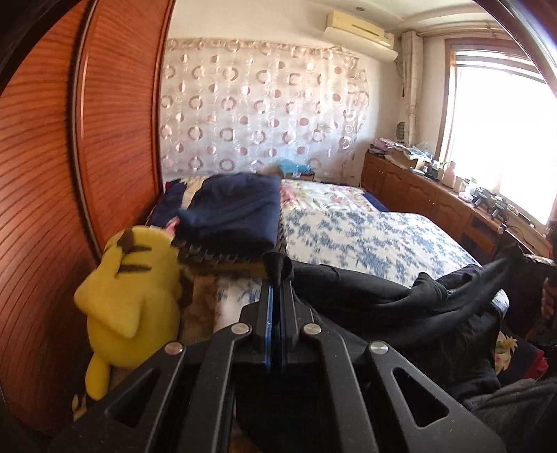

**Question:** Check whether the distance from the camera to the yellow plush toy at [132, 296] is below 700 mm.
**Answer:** yes

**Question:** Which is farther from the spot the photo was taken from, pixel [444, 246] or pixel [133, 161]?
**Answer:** pixel [133, 161]

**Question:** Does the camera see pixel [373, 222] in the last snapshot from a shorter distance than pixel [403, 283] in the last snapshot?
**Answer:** no

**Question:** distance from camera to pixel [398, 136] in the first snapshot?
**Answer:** approximately 2104 mm

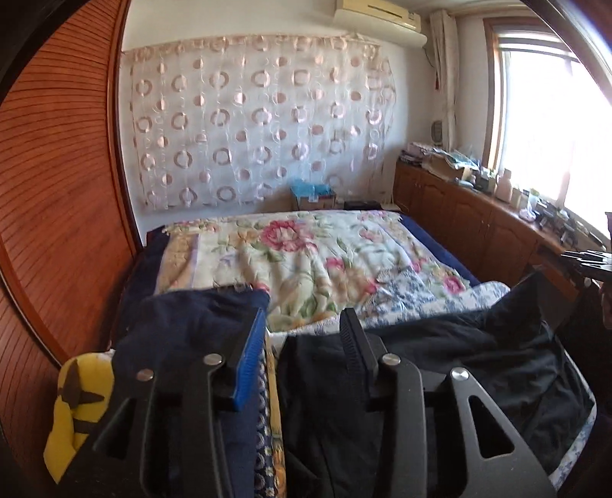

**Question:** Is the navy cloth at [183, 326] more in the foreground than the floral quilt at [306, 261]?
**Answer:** yes

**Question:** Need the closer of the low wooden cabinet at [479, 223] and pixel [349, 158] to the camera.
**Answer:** the low wooden cabinet at [479, 223]

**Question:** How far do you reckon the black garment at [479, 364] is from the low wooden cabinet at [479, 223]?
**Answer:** approximately 1398 mm

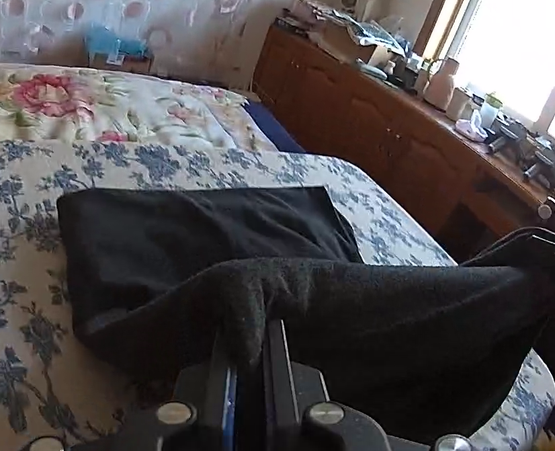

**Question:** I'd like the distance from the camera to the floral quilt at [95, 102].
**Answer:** approximately 1098 mm

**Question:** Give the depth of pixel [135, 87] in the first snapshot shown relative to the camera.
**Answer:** approximately 643 mm

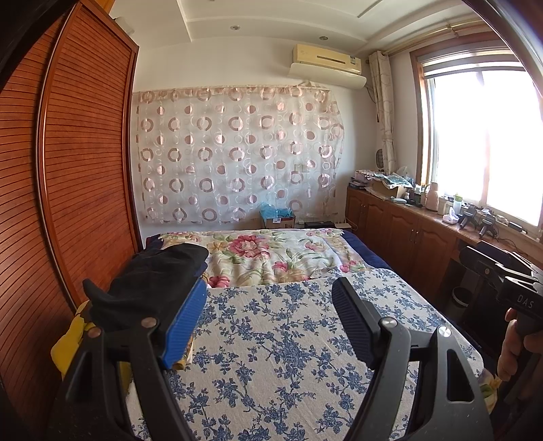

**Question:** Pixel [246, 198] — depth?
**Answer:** approximately 2161 mm

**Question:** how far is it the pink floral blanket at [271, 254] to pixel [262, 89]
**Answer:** approximately 1671 mm

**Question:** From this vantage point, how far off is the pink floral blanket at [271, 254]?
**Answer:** approximately 1225 mm

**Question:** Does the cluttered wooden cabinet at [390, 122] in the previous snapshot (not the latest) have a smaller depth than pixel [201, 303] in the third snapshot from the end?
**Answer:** no

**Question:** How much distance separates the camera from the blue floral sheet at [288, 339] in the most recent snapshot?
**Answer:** approximately 349 mm

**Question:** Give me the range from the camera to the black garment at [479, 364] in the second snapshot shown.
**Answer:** approximately 244 mm

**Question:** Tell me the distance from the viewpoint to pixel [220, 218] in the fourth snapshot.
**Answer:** approximately 2171 mm

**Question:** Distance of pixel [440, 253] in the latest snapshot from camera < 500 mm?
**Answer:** no

